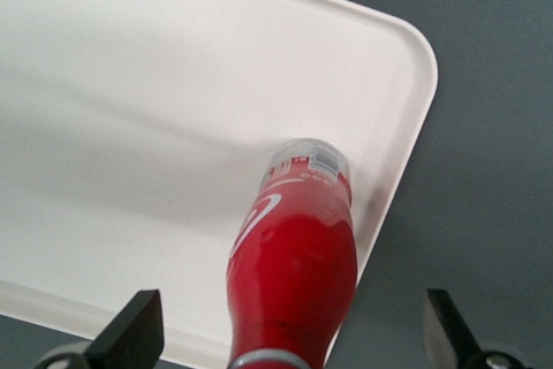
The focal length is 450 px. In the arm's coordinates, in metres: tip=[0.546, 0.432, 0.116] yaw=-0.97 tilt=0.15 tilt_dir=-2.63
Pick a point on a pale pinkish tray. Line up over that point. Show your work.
Pale pinkish tray: at (115, 99)
Going straight down, the gripper lands at: (288, 298)
Error right in the picture ≈ -0.113 m
Error up in the picture ≈ 0.049 m
Picture right, in the arm's axes = (cos(yaw), sin(yaw)) = (cos(-0.97), sin(-0.97)) = (0.565, -0.825)
Picture up, in the arm's axes = (-sin(yaw), cos(yaw)) = (0.825, 0.565)
Move = error right × picture right + error up × picture up = -0.113 × (0.565, -0.825) + 0.049 × (0.825, 0.565) = (-0.023, 0.121) m
Goal = tip + move = (0.546, 0.432) + (-0.023, 0.121) = (0.523, 0.553) m
Length of the move = √((-0.023)² + 0.121²) = 0.123 m
Lined up before the move (within 0.02 m)? 0.123 ≥ 0.02, so no
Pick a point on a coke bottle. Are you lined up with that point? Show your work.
Coke bottle: at (294, 261)
Going straight down, the gripper lands at: (288, 298)
Error right in the picture ≈ 0.002 m
Error up in the picture ≈ 0.016 m
Picture right, in the arm's axes = (cos(yaw), sin(yaw)) = (cos(-0.97), sin(-0.97)) = (0.565, -0.825)
Picture up, in the arm's axes = (-sin(yaw), cos(yaw)) = (0.825, 0.565)
Move = error right × picture right + error up × picture up = 0.002 × (0.565, -0.825) + 0.016 × (0.825, 0.565) = (0.014, 0.007) m
Goal = tip + move = (0.546, 0.432) + (0.014, 0.007) = (0.560, 0.439) m
Length of the move = √(0.014² + 0.007²) = 0.016 m
Lined up (within 0.02 m)? 0.016 < 0.02, so yes
